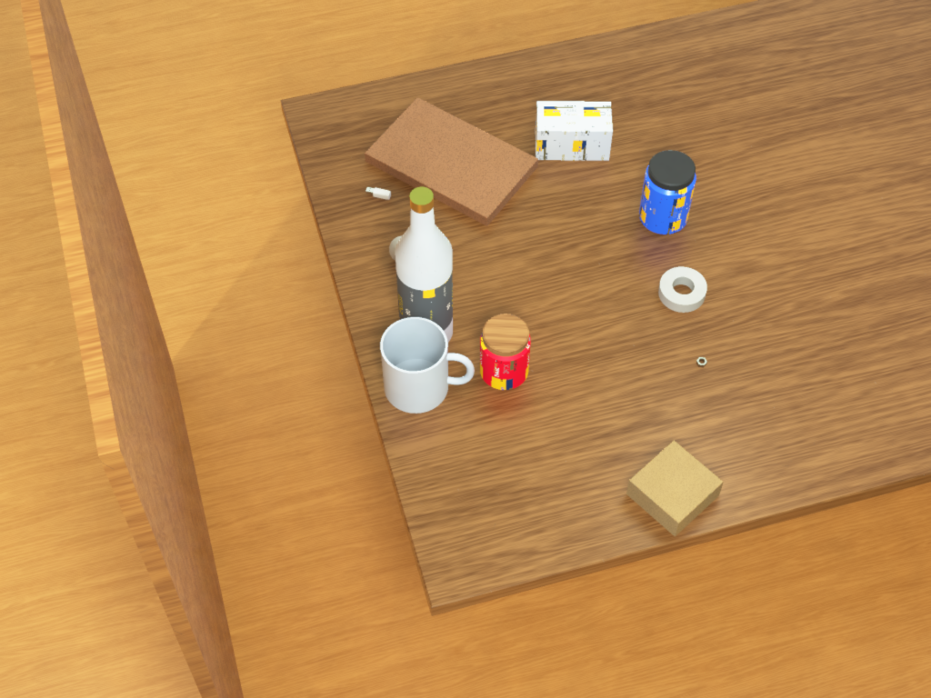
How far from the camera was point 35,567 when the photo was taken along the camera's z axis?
103.49 inches

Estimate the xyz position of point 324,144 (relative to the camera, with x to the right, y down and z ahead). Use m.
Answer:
(-0.222, -0.322, 2.279)

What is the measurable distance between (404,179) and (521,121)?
223 mm

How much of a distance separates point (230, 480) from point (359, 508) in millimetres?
252

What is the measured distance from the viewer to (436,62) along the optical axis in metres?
3.328

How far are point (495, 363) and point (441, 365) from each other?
0.260 ft

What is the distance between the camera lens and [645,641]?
100.46 inches

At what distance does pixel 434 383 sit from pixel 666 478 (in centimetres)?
33.5

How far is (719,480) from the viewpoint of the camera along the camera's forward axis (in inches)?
74.94

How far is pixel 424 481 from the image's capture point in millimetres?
1948

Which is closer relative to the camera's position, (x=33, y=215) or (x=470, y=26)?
(x=33, y=215)

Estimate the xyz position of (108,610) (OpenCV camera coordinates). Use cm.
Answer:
(-63.6, 46.6, 258.3)

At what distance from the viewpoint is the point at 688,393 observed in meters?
2.025

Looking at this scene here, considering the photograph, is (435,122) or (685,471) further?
(435,122)

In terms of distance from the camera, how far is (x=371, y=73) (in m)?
3.309

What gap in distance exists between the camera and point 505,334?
1.960 m

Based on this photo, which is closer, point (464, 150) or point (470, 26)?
point (464, 150)
